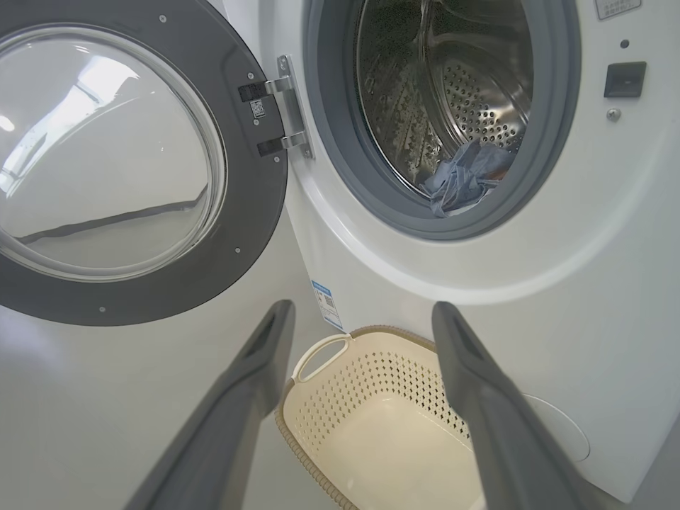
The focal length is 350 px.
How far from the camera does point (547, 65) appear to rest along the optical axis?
10.39 inches

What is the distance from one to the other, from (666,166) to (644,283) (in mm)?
92

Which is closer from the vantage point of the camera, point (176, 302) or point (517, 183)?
point (517, 183)

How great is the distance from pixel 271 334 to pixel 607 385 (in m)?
0.378

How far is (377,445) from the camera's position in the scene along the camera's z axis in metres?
0.536

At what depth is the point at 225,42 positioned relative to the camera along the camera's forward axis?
0.456 metres

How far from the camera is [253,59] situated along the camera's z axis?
1.585ft

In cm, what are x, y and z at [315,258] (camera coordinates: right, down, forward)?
(-5.1, 0.8, 70.2)

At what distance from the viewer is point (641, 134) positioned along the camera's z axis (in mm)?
234

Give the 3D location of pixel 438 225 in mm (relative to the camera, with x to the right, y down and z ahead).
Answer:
(119, -36, 426)

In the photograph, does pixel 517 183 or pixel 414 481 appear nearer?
pixel 517 183

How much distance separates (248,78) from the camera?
1.597 feet

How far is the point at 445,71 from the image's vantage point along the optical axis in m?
0.743

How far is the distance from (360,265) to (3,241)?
458 mm

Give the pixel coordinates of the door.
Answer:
(85,156)

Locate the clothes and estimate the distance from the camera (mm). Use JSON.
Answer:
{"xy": [467, 173], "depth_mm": 444}

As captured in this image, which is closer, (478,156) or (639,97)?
(639,97)

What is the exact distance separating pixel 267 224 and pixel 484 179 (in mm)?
328

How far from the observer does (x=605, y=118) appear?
0.251 m

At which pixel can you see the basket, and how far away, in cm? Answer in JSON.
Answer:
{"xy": [389, 383], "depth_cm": 60.0}
